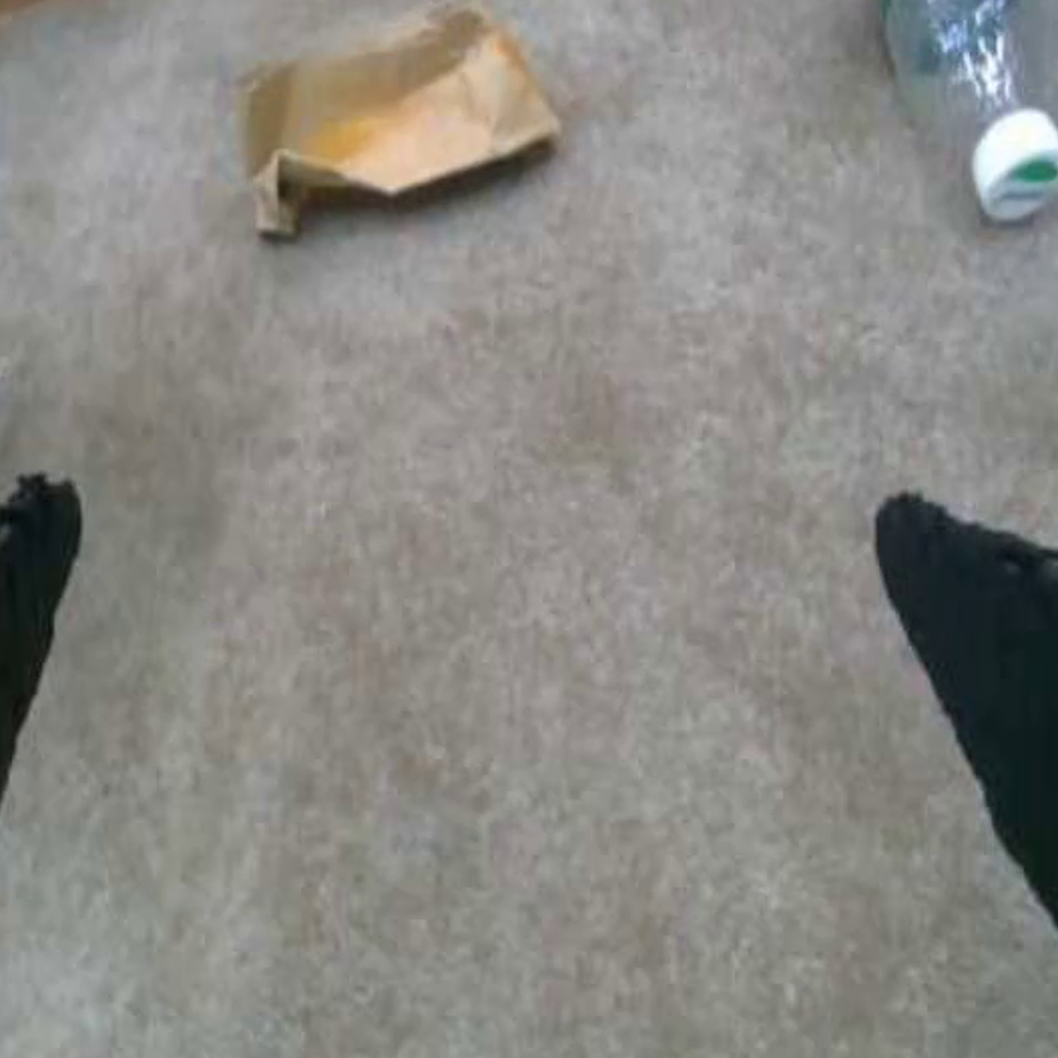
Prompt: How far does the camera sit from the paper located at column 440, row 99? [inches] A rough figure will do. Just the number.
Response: 21

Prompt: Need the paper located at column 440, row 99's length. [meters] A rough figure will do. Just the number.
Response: 0.16

